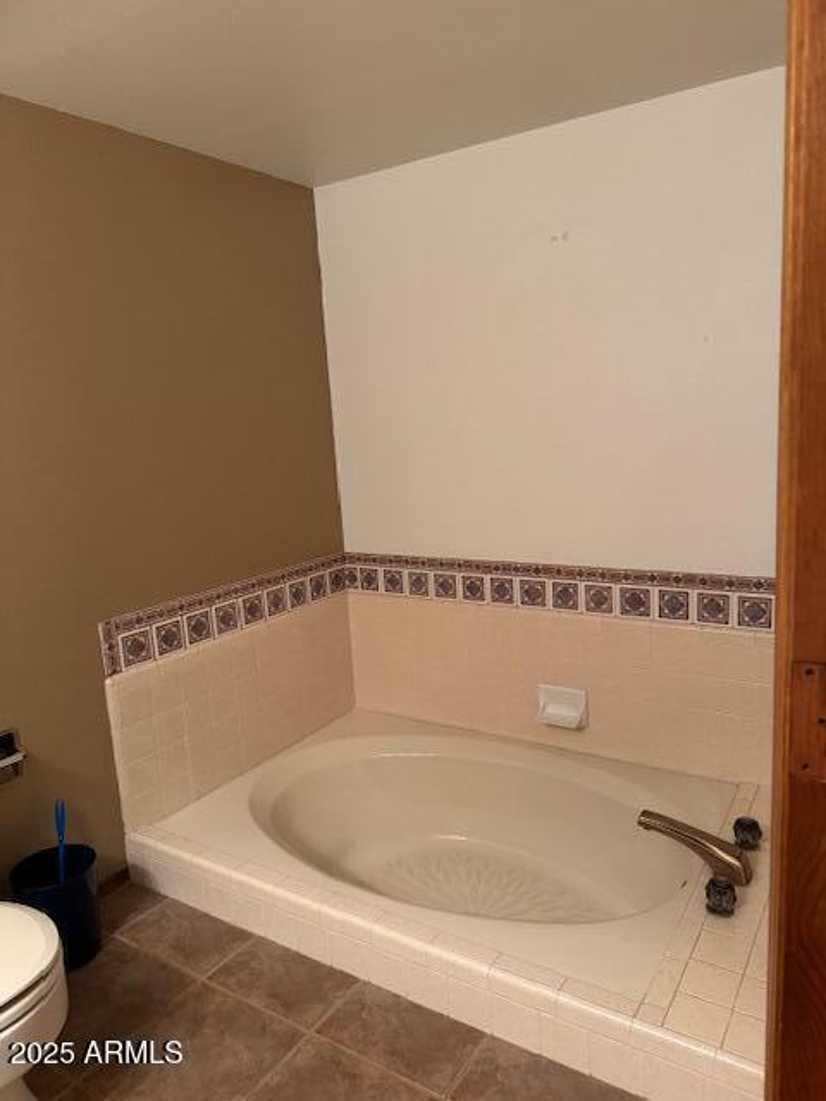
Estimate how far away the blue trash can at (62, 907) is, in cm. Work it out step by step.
Edge pixels: (68, 843), (68, 971)
Physical span ≈ 30.1 cm
Span in pixels = 971 - 843 = 128 px
Focal length ≈ 780 px
Distance from the camera = focal length * physical span / span in pixels = 780 * 30.1 / 128 = 183.4 cm
